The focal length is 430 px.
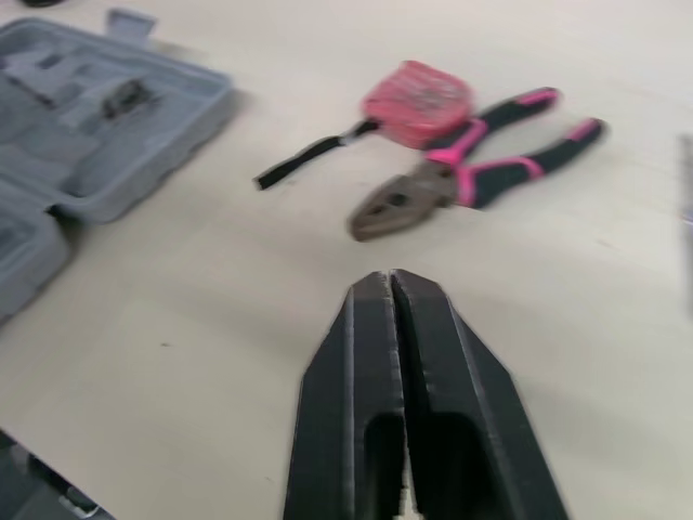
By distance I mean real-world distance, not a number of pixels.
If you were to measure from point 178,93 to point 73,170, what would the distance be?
8.2 cm

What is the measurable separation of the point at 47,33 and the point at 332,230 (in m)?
0.270

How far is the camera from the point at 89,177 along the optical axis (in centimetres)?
21.8

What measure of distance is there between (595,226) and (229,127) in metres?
0.205

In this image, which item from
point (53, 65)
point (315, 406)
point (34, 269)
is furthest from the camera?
point (53, 65)

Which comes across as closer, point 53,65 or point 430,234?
point 430,234

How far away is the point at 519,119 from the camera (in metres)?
0.244

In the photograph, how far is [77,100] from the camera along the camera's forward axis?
0.852ft

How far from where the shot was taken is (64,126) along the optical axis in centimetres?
24.6

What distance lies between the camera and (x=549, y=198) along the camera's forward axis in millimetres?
209

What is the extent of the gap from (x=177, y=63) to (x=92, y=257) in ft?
0.472

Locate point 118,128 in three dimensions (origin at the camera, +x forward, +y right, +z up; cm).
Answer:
(24.5, -13.2, 7.7)

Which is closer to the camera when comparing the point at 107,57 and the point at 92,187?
the point at 92,187

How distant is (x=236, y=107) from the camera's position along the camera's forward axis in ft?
0.858

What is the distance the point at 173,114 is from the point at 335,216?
12.3 cm

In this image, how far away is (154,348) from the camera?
172 mm

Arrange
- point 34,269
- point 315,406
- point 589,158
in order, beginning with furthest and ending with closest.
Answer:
point 589,158, point 34,269, point 315,406

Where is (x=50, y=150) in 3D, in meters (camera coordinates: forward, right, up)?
(0.232, -0.163, 0.061)

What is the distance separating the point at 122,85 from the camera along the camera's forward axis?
0.854ft

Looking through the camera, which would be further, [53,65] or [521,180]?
[53,65]

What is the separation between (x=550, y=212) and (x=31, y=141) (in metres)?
0.282

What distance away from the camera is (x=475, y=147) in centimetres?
23.1

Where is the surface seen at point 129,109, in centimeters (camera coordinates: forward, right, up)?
(25.4, -13.0, 9.1)
